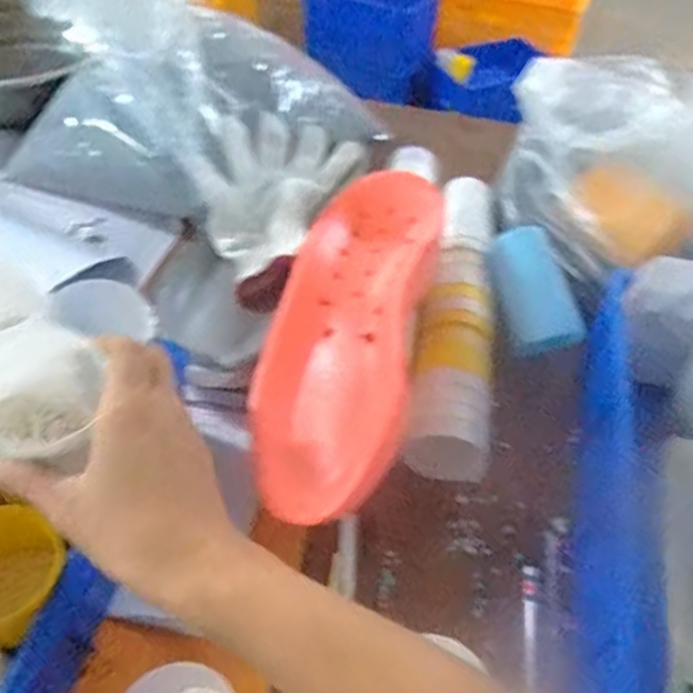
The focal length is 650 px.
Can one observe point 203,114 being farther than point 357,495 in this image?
Yes

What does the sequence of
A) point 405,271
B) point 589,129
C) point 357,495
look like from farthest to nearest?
point 589,129 → point 405,271 → point 357,495

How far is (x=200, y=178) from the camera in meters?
0.627

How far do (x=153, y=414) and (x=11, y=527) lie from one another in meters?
0.150

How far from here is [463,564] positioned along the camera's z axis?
46.3cm

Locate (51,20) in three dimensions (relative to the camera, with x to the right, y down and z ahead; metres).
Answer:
(-0.339, -0.375, 0.743)

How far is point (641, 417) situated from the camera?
1.608 ft

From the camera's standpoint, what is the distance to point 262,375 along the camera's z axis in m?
0.487

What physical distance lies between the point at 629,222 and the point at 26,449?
1.730ft

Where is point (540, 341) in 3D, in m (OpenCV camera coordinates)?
(0.165, -0.004, 0.550)

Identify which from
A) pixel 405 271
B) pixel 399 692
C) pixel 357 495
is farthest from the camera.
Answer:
pixel 405 271

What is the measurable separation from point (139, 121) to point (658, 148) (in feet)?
1.568

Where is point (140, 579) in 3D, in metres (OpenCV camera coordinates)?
(-0.084, 0.094, 0.262)

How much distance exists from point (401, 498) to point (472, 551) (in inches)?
2.49

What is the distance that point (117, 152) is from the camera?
26.92 inches

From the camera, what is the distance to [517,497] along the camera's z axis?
0.505m

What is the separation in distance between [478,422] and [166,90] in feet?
1.320

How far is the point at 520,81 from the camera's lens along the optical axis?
625 mm

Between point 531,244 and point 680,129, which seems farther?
point 531,244

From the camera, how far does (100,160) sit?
28.00 inches

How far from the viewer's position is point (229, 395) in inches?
20.89

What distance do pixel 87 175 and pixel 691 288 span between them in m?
0.617
